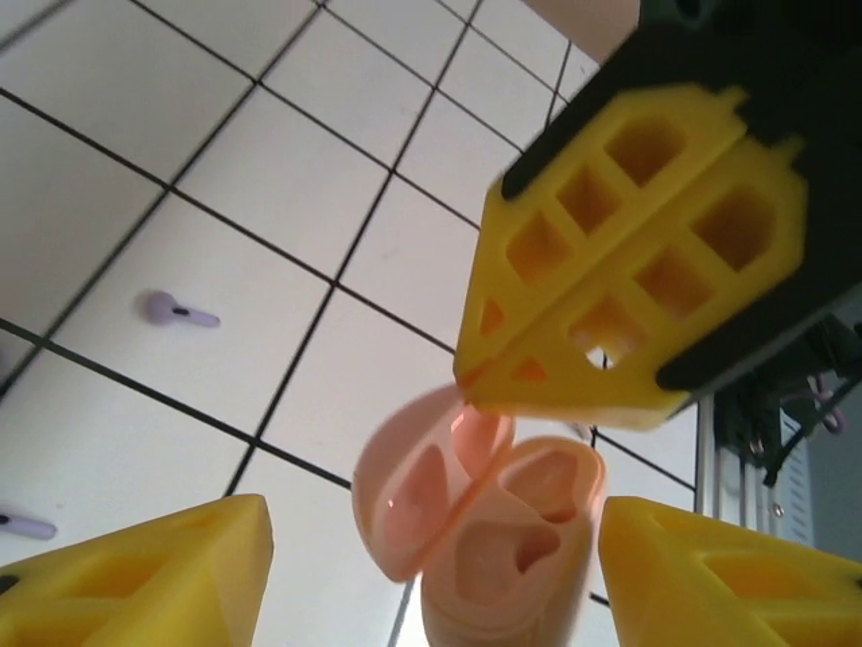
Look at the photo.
Query: Give three numbers, x, y, z, in centimetres: the position of the lid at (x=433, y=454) relative to the camera, with axes x right, y down, z forward.
Result: 0.1, 2.3, 9.4
